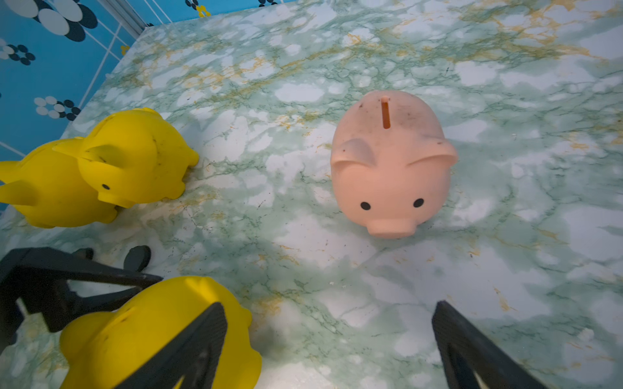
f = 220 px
Q1. For this image, is the camera closer to the spot at pixel 528,240 or not, when compared with the spot at pixel 179,190?
A1. Yep

Q2. What's the camera depth reading for the spot at pixel 308,334?
A2. 20.4 cm

Q3. What's the length of the vector from the spot at pixel 546,140 to the spot at pixel 528,240?
A3. 10.7 cm

Q4. Am I right that the spot at pixel 182,312 is closer to the camera than the spot at pixel 71,178, or not?
A4. Yep

Q5. How far from the camera would you say the spot at pixel 546,140 is?
A5. 22.6 cm

